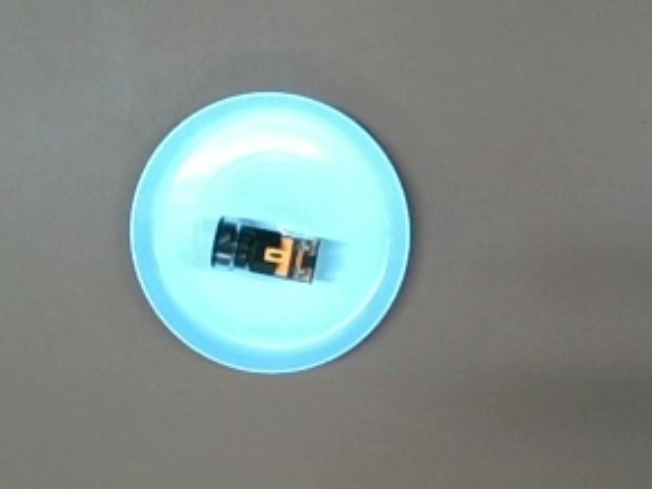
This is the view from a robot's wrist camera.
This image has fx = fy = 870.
[INFO] width across the light blue plate: 18.5 centimetres
[INFO] the light blue plate range from camera: 58.0 centimetres
